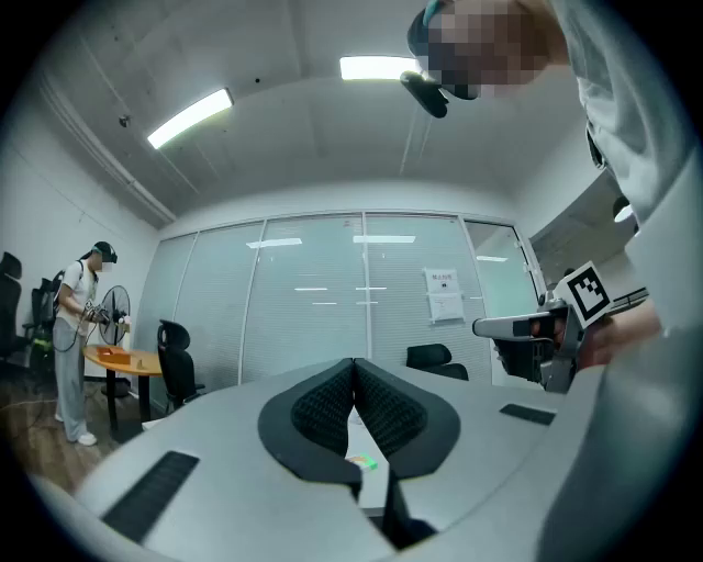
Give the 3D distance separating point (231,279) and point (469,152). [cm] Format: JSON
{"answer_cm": 361}

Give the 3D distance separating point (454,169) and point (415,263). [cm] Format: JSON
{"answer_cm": 182}

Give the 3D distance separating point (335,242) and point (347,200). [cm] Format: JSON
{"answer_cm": 61}

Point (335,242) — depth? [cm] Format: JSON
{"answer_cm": 168}

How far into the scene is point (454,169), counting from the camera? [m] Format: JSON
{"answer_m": 1.99}

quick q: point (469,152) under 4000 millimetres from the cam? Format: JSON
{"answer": true}

